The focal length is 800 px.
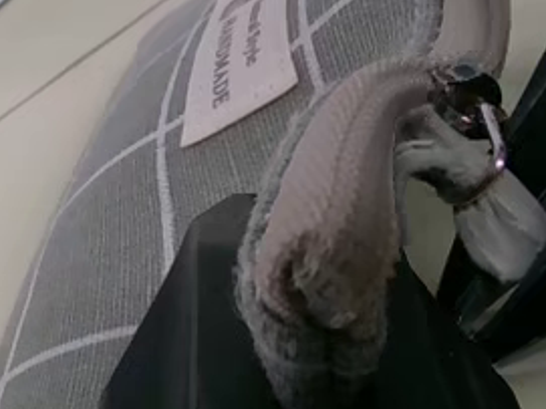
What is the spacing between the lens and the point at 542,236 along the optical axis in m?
0.088

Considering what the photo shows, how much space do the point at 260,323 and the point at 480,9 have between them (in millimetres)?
72

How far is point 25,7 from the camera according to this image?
347 millimetres

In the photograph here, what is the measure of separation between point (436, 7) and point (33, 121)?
17.8 cm

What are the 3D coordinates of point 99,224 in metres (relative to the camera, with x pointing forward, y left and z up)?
(0.135, 0.029, -0.003)

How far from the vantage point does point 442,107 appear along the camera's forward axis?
0.253 ft

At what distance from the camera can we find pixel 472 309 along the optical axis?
0.095 m

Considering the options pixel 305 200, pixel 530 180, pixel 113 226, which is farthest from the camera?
pixel 113 226

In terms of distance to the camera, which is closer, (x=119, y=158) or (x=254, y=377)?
(x=254, y=377)

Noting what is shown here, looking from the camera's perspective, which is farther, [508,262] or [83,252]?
[83,252]

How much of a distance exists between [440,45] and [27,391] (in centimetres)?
7.6

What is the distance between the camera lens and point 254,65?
0.446 feet

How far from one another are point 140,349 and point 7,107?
22.8 centimetres

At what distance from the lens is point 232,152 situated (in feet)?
0.403

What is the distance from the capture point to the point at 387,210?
0.062m

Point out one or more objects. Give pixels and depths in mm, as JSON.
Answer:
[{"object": "grid pouch", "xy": [224, 172], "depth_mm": 121}]

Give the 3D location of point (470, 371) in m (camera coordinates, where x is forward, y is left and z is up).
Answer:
(0.064, -0.015, -0.013)

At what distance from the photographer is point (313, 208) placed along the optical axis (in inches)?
2.36
